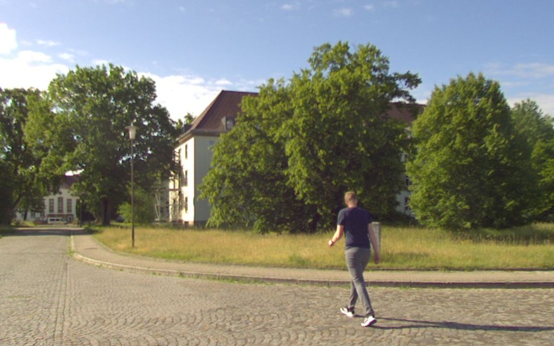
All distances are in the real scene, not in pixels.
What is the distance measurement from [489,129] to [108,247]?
29605mm

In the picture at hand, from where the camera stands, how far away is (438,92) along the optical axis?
147ft

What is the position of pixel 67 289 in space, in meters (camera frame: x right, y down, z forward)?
(-4.39, 2.35, 10.53)

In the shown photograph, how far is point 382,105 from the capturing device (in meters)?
38.4

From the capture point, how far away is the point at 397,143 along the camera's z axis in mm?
31309

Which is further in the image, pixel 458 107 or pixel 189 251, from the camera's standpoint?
pixel 458 107

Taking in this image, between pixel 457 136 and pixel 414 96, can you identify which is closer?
pixel 414 96

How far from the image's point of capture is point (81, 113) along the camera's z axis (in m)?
51.7

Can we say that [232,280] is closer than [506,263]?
Yes

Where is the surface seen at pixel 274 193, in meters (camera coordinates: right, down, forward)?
(-0.21, 1.24, 32.83)

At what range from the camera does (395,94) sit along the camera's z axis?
37207 millimetres

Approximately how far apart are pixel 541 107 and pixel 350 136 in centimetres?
4579

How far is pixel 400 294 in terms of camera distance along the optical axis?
1007 centimetres

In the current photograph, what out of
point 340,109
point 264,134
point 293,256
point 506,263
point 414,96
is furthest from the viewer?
point 414,96

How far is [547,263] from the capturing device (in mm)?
13918

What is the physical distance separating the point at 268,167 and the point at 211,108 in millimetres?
39501

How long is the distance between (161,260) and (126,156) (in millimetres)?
46166

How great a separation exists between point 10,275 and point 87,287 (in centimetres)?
384

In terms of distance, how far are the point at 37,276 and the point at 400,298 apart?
356 inches

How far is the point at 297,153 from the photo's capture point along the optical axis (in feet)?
96.3

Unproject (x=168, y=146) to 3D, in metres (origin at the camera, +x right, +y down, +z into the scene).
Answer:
(-11.56, -2.71, 55.40)

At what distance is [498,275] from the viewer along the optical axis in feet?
41.1

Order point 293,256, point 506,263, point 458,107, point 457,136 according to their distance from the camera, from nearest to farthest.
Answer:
point 506,263, point 293,256, point 457,136, point 458,107
